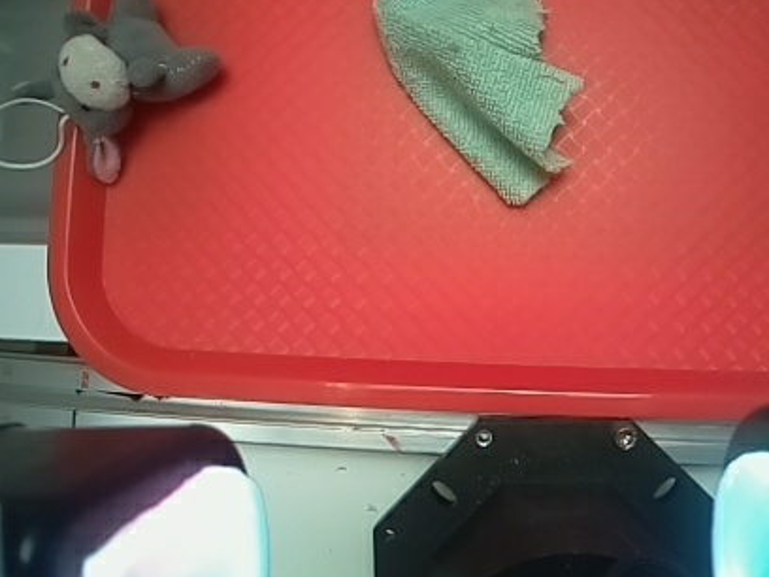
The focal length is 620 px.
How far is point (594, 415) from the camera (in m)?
0.267
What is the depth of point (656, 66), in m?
0.284
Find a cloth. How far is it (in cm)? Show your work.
Pixel: (475, 51)
Opposite edges: (424, 116), (541, 7)
Size in the image = √((541 - 424)² + (116 - 7)²) = 160 px
Physical size ≈ 6.9 cm
Depth = focal length · physical size / size in the image = 620 · 6.9 / 160 = 26.7 cm
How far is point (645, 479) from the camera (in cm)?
26.3
